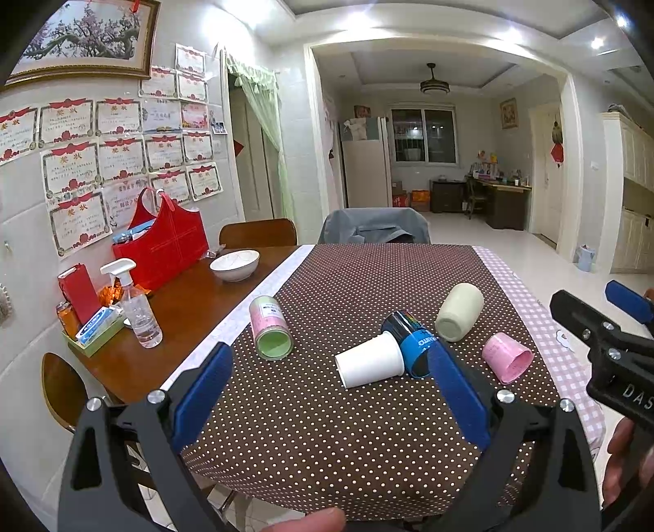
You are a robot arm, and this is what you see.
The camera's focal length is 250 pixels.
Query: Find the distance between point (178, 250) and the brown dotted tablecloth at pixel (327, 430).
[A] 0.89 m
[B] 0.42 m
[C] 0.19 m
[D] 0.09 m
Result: [A]
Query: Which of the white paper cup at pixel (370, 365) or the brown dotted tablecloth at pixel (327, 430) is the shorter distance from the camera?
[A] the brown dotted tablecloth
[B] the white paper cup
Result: [A]
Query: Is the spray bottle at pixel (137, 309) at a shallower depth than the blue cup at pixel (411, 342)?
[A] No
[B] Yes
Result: [A]
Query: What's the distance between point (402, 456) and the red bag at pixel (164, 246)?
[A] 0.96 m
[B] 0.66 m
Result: [A]
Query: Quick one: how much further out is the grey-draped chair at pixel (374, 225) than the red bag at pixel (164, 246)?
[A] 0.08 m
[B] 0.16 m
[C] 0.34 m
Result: [C]
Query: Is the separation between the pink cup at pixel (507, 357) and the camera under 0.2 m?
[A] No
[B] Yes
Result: [A]
